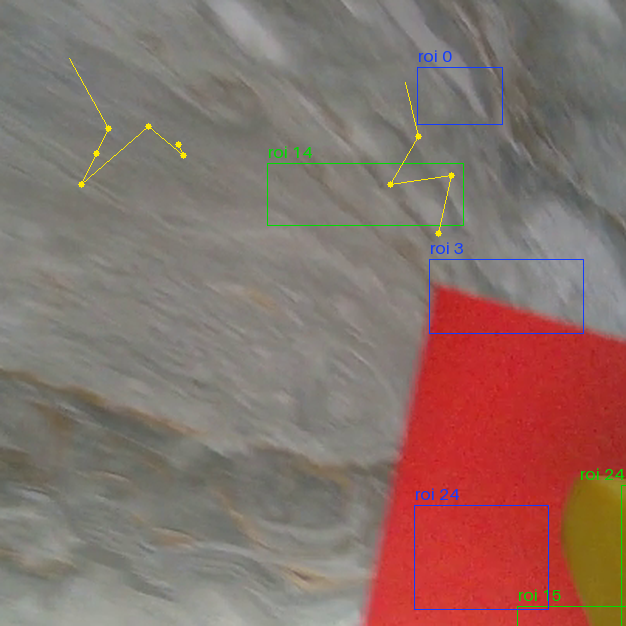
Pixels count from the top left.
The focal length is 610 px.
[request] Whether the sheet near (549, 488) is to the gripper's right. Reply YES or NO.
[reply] YES
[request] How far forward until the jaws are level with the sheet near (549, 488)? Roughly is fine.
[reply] 5 in
